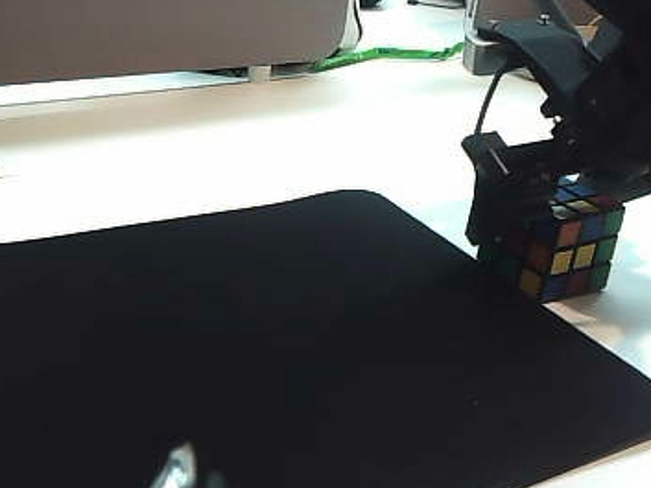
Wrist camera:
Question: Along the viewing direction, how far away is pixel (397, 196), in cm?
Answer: ~64.2 centimeters

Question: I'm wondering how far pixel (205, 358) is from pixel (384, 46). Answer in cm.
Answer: ~68.0 centimeters

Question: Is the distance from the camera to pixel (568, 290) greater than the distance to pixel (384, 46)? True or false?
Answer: false

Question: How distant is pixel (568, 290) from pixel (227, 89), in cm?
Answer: ~44.1 centimeters

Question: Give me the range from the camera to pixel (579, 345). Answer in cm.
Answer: ~47.7 centimeters

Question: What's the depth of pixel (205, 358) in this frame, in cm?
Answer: ~41.9 centimeters

